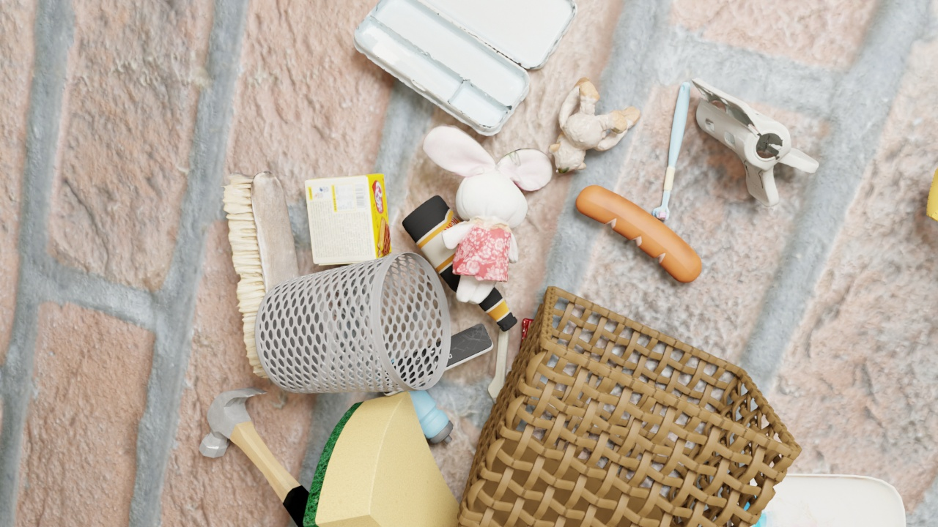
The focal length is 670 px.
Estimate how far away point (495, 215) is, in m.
0.71
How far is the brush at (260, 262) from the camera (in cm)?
86.1
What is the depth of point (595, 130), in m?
0.72
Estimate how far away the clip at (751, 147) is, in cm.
69.9
